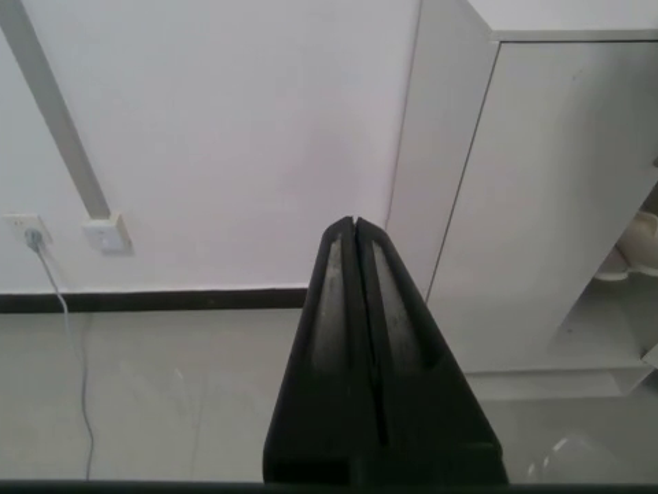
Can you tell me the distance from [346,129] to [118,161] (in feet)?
1.377

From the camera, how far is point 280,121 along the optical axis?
2.543 ft

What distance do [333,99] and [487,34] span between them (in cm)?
35.9

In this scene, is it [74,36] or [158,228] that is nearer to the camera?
[74,36]

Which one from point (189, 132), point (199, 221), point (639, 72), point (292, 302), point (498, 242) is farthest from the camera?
point (292, 302)

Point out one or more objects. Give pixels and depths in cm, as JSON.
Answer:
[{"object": "cabinet door", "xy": [566, 206], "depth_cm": 56.6}]

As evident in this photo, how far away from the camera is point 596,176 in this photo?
1.748 ft

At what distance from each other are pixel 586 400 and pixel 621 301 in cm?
23.7

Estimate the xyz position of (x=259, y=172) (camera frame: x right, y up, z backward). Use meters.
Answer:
(-0.132, 0.142, -0.849)

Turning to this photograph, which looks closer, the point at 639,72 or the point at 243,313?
the point at 639,72

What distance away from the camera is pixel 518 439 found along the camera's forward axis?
95.4 cm

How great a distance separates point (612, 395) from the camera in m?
1.026

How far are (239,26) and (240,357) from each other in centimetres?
70.8

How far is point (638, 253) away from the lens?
810 millimetres

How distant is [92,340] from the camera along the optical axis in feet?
3.492

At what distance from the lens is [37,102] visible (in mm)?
701

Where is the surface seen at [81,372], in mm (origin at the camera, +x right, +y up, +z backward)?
(-574, -291, -1013)

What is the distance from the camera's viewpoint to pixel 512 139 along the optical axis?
18.89 inches
